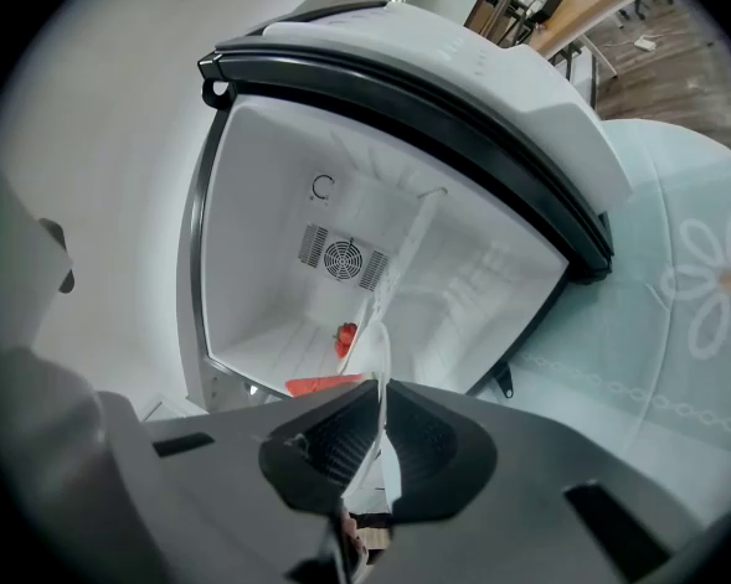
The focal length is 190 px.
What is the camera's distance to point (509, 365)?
0.232 meters

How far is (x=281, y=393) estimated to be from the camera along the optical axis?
28.0 centimetres

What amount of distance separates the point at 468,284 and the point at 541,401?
9.39 inches

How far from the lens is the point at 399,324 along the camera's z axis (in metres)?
0.434

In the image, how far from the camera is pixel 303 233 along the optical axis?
367mm

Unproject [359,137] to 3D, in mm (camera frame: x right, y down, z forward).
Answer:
(-8, -130, 131)

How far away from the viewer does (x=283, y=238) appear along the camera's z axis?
0.366 m

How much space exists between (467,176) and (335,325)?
1.316 feet

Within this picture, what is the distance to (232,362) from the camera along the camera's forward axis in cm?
27.4

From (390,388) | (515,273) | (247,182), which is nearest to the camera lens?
(390,388)

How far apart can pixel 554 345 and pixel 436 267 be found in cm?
25.2

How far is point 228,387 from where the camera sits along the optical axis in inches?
124.55

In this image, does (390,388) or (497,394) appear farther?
(497,394)

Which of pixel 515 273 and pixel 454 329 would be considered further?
pixel 454 329

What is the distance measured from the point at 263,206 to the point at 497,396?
0.456 meters

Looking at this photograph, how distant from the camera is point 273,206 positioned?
0.274 metres

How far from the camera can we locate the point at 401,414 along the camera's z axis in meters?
0.087

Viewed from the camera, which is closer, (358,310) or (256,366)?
(256,366)

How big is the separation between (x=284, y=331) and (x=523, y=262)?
44.9 cm

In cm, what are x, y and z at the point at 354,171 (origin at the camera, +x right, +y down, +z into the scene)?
(-2.3, -21.1, 29.6)

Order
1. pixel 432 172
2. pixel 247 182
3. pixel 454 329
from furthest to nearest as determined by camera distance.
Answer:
pixel 454 329, pixel 247 182, pixel 432 172

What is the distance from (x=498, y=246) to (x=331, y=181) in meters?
0.321

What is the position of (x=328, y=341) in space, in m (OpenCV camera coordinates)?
(-0.083, 0.110, 0.409)
